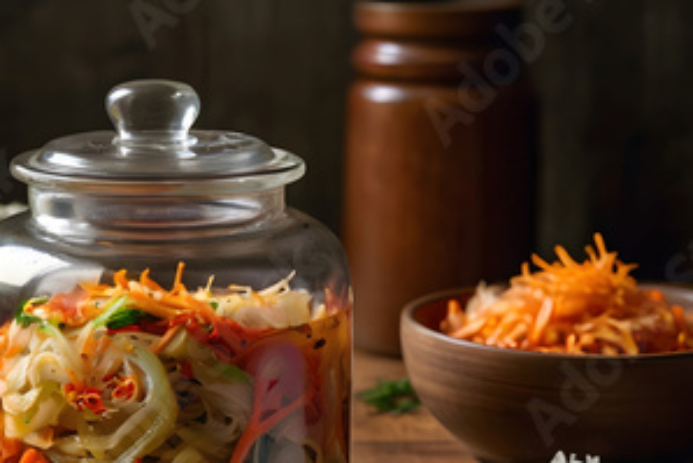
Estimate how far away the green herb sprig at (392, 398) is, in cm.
120.9
